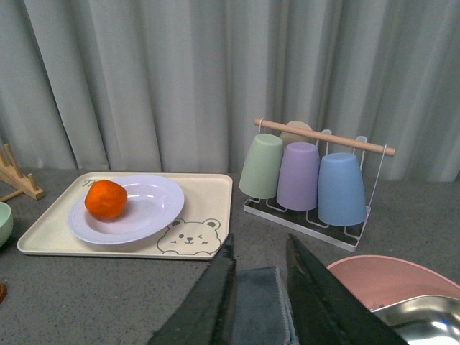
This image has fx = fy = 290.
| lateral correction for the grey cloth located at (261, 305) | right |
| Hand cam up/down from the gripper axis for the grey cloth located at (261, 305) | down |
| fingertips to the grey cloth located at (261, 305) along approach axis | 0.177 m |
